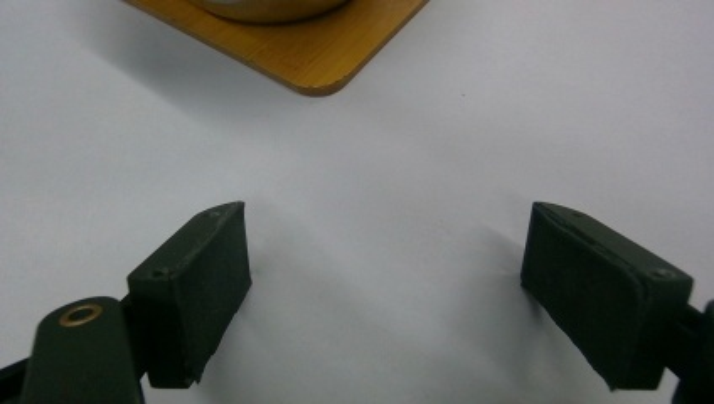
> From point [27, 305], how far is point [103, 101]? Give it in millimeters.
about 74 mm
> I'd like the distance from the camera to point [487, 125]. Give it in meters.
about 0.131 m
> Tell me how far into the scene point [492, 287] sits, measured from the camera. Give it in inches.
about 4.1 in
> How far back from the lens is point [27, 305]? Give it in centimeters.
about 9.9 cm
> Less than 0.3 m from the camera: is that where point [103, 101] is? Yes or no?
yes
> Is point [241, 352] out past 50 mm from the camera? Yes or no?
yes
